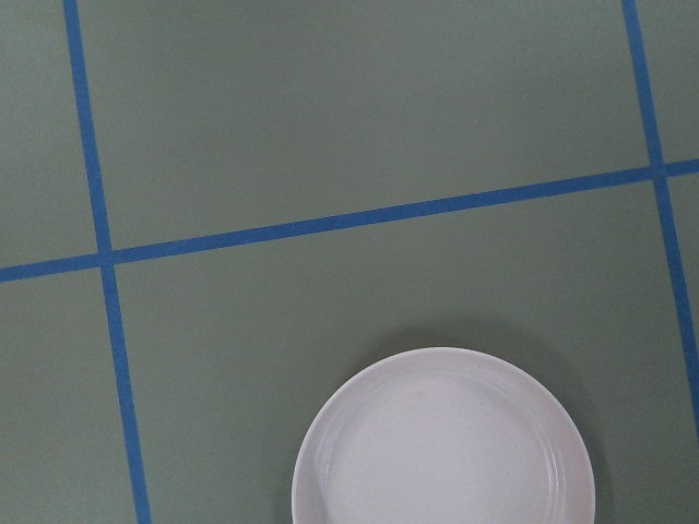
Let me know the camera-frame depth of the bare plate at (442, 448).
0.353 meters
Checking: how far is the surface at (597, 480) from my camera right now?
0.356 meters
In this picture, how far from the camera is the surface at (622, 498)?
0.356 meters
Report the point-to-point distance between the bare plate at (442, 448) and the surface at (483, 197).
0.179 meters
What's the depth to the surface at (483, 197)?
0.362 meters
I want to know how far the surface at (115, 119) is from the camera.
0.366 meters
